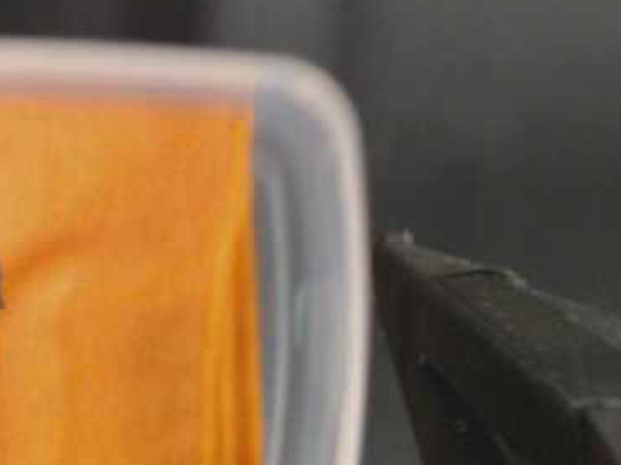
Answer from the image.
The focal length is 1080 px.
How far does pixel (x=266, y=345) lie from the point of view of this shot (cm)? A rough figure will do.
36 cm

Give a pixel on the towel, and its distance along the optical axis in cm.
(x=26, y=315), 34 cm

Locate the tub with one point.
(x=320, y=332)

